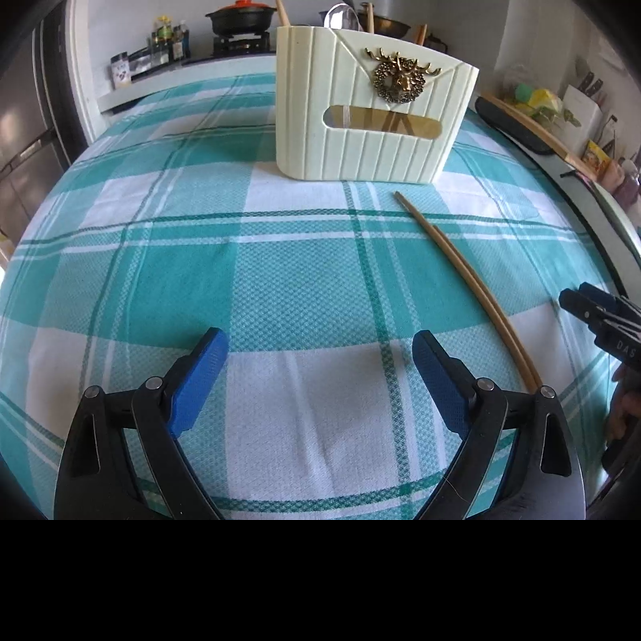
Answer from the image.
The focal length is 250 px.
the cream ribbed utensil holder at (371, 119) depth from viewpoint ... 6.0 inches
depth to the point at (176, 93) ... 15.3 inches
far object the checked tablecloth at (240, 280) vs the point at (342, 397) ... The checked tablecloth at (240, 280)
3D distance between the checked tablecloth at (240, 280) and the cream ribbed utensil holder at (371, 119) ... 5.5 inches
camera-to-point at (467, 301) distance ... 5.3 inches
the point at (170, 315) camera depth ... 4.6 inches
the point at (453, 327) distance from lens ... 4.9 inches
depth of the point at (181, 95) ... 15.0 inches
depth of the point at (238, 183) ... 7.3 inches
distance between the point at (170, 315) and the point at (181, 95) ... 20.6 inches
